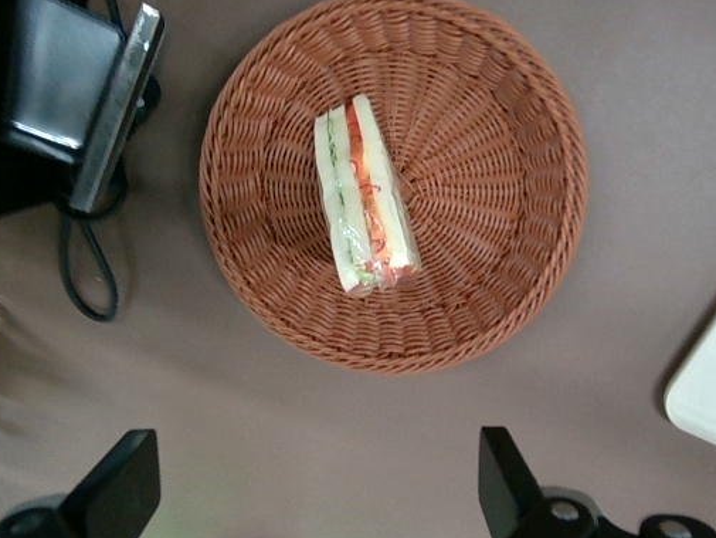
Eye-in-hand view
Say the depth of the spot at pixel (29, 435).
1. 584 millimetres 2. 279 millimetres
1
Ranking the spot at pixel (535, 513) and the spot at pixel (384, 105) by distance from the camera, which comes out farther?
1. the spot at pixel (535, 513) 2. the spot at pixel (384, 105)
2
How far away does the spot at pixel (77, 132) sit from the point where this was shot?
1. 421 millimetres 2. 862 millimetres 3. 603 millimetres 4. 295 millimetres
1
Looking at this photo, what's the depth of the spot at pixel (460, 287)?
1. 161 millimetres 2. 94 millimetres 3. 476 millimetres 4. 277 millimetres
3
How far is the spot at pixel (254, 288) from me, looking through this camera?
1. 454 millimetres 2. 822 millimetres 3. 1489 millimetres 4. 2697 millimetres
1
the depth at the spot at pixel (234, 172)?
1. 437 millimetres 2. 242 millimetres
1
